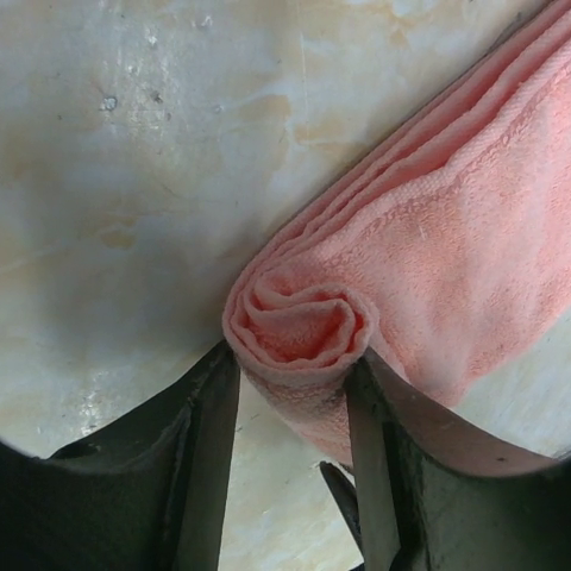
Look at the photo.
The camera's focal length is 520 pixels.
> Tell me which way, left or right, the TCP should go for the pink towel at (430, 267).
For the pink towel at (430, 267), it's right.
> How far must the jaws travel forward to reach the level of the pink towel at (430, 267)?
Still 1in.
